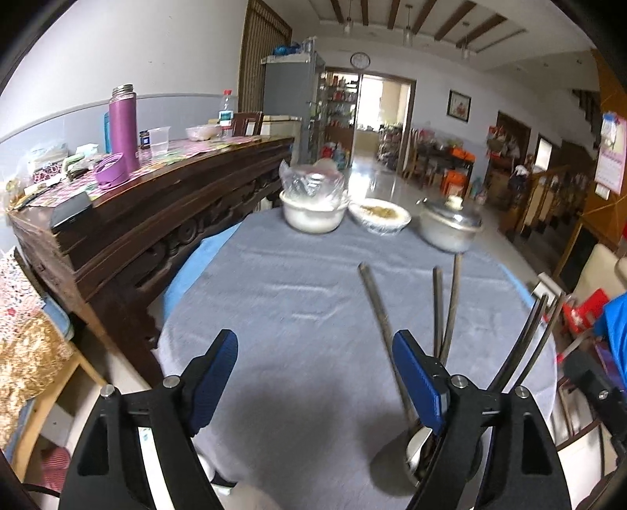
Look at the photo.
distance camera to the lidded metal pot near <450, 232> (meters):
0.56
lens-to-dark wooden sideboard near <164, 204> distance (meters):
0.37
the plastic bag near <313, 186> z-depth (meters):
0.54
